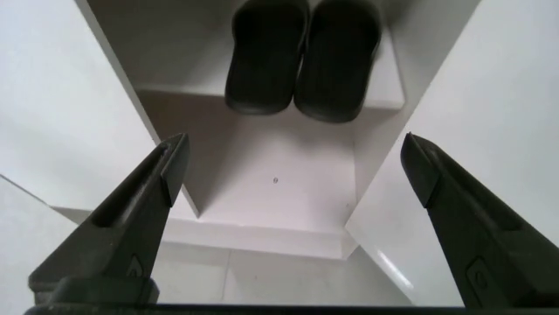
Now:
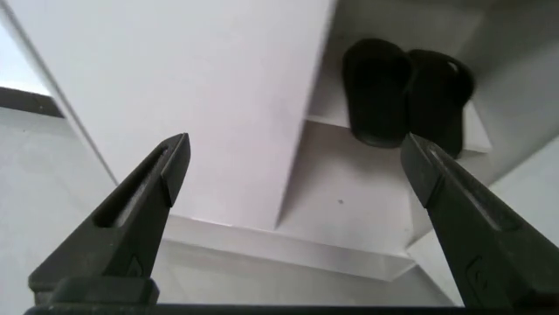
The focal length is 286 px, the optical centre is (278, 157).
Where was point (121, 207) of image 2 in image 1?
on the gripper
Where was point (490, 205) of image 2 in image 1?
on the gripper
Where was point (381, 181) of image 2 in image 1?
[323, 153]
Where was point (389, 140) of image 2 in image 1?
[269, 105]
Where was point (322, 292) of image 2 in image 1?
[271, 278]
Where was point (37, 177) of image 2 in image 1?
out of view
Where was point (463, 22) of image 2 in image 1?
out of view
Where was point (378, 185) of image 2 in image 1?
[320, 159]
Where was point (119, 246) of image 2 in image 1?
on the gripper
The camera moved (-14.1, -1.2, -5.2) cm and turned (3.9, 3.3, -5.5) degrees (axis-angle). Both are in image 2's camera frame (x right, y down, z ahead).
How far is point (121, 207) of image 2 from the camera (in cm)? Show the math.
In image 1: it moves with the camera, so can't triangulate
Depth by eye ≈ 8.3 cm
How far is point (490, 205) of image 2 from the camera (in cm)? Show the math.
In image 1: it moves with the camera, so can't triangulate
Depth by eye ≈ 8.3 cm
